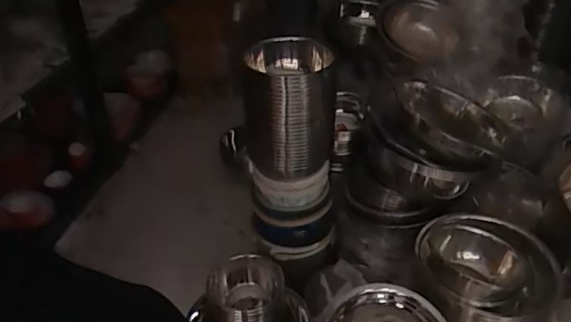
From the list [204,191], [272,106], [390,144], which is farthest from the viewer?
[204,191]

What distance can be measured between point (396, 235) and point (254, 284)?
45.1 cm

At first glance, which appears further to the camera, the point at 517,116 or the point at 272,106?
the point at 517,116

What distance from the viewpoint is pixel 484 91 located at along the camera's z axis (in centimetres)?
210.2

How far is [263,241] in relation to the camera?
1538 millimetres

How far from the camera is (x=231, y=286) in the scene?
4.409 ft

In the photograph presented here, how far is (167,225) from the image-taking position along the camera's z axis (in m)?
2.210

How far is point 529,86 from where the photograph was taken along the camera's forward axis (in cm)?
214.2

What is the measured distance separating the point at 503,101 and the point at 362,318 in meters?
1.351

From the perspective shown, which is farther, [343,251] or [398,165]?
[343,251]

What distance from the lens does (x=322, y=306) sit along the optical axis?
1.592 meters

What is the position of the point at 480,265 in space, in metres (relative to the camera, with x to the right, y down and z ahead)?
(0.512, 0.273, 1.308)

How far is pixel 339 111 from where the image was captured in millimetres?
1830

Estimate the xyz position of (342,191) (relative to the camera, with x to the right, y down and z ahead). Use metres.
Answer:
(0.206, 0.110, 1.787)

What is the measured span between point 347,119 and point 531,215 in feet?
2.241

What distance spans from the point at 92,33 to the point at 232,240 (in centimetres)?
128.1

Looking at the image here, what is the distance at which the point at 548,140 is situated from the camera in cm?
199.2

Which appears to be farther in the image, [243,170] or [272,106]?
[243,170]

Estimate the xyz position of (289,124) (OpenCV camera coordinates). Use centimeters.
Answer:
(1.1, -9.5, 127.7)

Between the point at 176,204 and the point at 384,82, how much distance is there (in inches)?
42.15

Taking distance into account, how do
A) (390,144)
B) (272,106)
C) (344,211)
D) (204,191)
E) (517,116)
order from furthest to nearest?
(204,191)
(517,116)
(344,211)
(390,144)
(272,106)

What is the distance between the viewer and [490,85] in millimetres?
2105

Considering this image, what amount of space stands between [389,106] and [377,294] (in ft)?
3.150
